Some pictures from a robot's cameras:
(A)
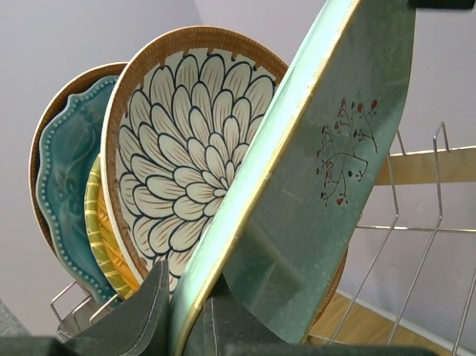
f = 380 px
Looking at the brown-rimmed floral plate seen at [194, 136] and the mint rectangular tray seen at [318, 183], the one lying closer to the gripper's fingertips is the mint rectangular tray.
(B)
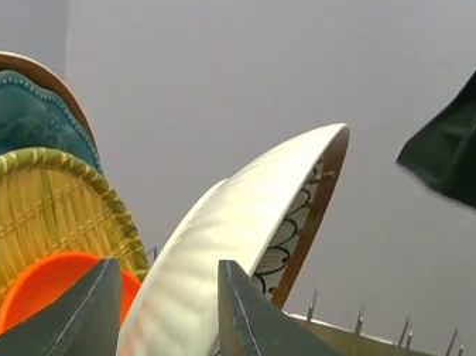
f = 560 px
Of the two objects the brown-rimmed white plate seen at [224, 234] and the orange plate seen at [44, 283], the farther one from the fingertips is the orange plate.
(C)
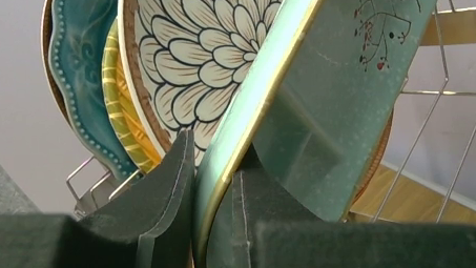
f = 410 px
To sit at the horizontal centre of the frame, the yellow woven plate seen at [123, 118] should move right.
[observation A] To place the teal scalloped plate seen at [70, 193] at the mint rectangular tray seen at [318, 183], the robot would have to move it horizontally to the right in the image.
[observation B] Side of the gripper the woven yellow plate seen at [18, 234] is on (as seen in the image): left
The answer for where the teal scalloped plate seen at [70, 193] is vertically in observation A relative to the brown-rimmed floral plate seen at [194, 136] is down.
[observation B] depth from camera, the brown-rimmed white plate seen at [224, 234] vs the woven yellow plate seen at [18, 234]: closer
